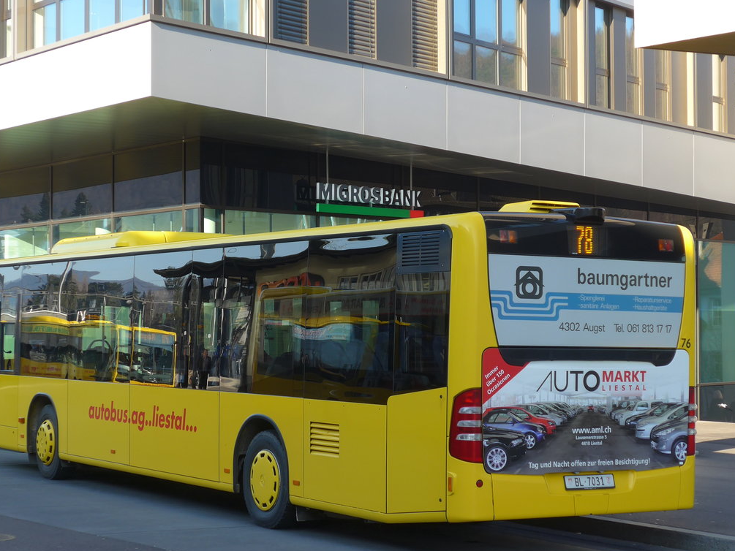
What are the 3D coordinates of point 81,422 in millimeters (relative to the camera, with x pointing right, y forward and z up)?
(-3361, 13478, -1724)

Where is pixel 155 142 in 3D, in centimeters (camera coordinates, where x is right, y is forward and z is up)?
(-383, 2081, 240)

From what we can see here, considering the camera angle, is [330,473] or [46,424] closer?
[330,473]

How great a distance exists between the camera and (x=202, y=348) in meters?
11.5

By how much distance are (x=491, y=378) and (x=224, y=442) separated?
340 centimetres

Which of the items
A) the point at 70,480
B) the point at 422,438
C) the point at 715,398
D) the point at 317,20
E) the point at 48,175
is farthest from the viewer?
the point at 715,398

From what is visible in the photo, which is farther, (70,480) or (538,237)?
(70,480)

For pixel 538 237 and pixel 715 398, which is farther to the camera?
pixel 715 398

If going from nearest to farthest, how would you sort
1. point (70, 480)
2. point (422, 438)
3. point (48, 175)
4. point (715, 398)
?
point (422, 438)
point (70, 480)
point (48, 175)
point (715, 398)

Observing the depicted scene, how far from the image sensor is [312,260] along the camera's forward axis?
10112 millimetres

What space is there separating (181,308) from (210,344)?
2.30 feet

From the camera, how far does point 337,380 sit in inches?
382

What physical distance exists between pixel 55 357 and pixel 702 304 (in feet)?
67.6

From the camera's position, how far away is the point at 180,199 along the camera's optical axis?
66.4 ft

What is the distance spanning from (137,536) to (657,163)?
18598mm

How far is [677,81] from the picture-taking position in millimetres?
27974

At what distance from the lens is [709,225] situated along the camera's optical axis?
30.5 metres

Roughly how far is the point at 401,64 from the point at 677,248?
38.4ft

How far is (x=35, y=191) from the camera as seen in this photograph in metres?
24.0

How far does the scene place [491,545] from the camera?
9933 mm

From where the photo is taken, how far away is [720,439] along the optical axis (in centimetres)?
1909

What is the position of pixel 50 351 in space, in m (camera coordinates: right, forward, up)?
(-3.95, 14.26, -0.94)

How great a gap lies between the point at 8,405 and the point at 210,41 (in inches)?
252
